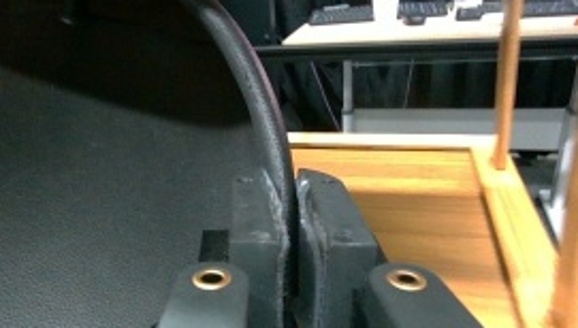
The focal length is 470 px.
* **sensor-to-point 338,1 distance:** 180.8 centimetres.
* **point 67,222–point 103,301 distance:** 3.7 centimetres.
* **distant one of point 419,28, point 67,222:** Point 419,28.
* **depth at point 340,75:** 215.4 centimetres.
